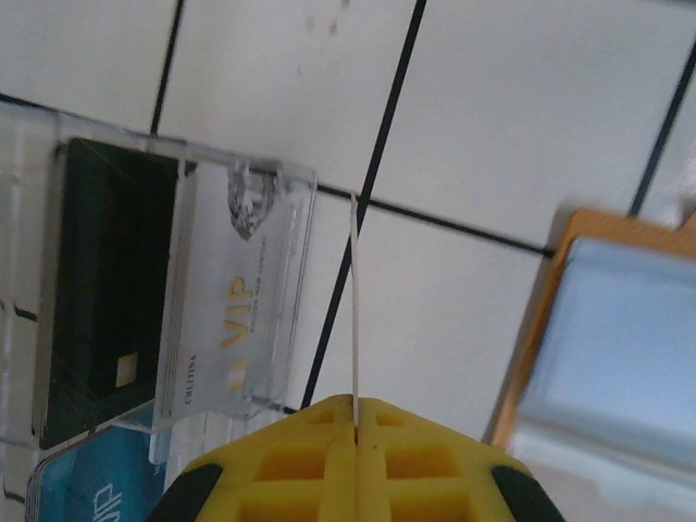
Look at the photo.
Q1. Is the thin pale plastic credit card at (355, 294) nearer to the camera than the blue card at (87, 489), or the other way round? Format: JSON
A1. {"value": "blue card"}

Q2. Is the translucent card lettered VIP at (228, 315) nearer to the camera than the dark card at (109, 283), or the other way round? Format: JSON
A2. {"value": "dark card"}

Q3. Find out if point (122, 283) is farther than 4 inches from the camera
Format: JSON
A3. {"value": true}

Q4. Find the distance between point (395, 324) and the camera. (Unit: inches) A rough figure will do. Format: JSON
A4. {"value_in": 7}

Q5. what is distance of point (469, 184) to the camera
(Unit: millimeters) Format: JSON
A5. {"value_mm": 170}

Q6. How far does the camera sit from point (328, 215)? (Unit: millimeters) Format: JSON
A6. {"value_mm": 181}

